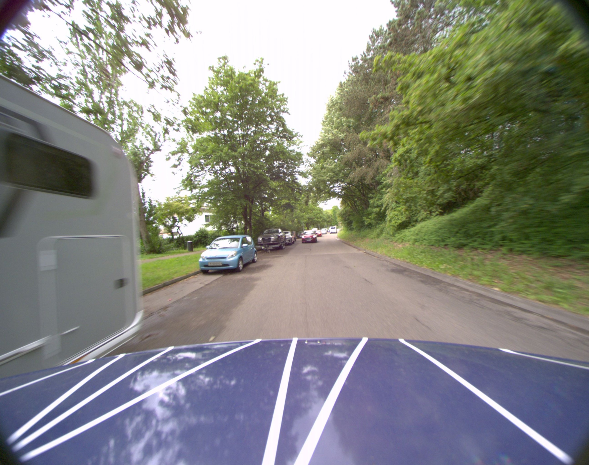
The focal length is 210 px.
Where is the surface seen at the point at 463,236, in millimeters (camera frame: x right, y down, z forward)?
(6087, 59, 7490)

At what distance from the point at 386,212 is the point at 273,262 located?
10556 mm

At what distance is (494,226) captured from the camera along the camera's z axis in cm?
652

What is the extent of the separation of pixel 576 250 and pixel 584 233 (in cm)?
38

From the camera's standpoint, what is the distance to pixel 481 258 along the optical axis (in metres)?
6.44

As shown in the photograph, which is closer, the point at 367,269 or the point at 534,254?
the point at 534,254

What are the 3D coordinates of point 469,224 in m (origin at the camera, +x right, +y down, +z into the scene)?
(6.59, -0.40, 7.85)

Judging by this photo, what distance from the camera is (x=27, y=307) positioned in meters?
1.61

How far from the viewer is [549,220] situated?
4332mm

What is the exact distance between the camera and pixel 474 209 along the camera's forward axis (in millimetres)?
8986

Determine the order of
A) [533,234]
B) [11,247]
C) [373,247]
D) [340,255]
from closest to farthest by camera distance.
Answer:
[11,247] < [533,234] < [340,255] < [373,247]

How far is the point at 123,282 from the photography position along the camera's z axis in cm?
252

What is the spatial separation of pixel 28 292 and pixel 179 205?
88.0 feet

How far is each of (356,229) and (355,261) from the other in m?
15.1

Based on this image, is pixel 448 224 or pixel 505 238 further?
pixel 448 224

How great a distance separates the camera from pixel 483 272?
18.5 ft

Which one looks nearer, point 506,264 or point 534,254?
point 534,254

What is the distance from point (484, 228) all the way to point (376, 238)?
31.5ft

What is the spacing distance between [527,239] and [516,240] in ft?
0.73

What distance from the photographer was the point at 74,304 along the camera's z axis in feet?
6.42

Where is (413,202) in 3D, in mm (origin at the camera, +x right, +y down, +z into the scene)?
(4404, -1224, 7742)

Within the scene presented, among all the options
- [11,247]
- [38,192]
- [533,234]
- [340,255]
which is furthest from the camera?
[340,255]

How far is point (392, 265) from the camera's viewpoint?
9.06 metres
